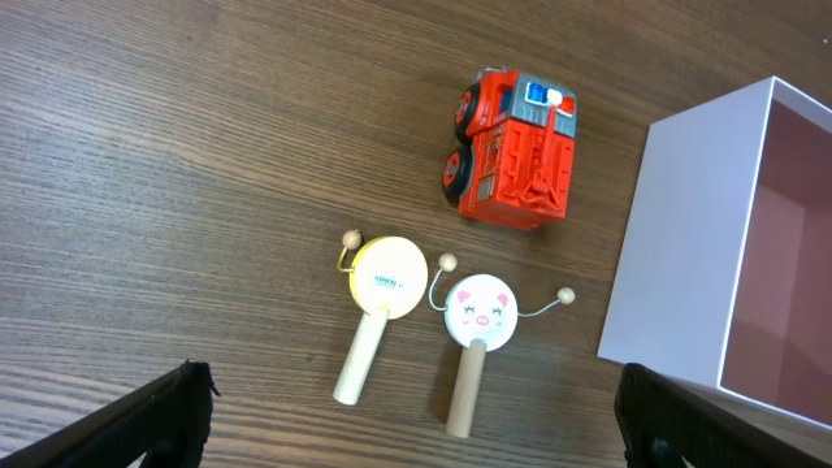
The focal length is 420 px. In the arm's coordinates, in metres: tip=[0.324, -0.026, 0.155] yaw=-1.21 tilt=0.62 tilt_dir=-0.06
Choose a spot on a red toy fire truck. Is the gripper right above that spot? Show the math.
Red toy fire truck: pixel (507, 176)
Going straight down, the gripper lands at: (336, 317)
Gap right in the picture ≈ 0.081 m
Gap up in the picture ≈ 0.078 m
Picture right, in the arm's axes = (cos(yaw), sin(yaw)) = (cos(-1.21), sin(-1.21)) = (0.353, -0.936)
Picture up, in the arm's axes = (-sin(yaw), cos(yaw)) = (0.936, 0.353)
Move = gap right · picture right + gap up · picture up = 0.081 · (0.353, -0.936) + 0.078 · (0.936, 0.353) = (0.102, -0.048) m
Target = tip + move = (0.324, -0.026) + (0.102, -0.048) = (0.426, -0.074) m
Distance to move = √(0.102² + (-0.048)²) = 0.113 m
Lined up (within 0.02 m)? 0.113 ≥ 0.02, so no
